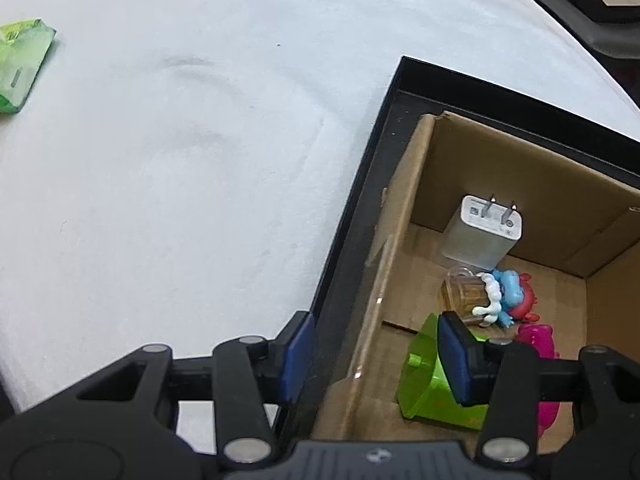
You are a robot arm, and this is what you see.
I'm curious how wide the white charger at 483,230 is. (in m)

I'd say 0.038 metres.

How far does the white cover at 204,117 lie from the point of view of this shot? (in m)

Approximately 0.305 metres.

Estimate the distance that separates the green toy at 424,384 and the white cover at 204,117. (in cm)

About 24.0 centimetres.

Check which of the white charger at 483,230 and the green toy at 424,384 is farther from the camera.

The farther one is the white charger.

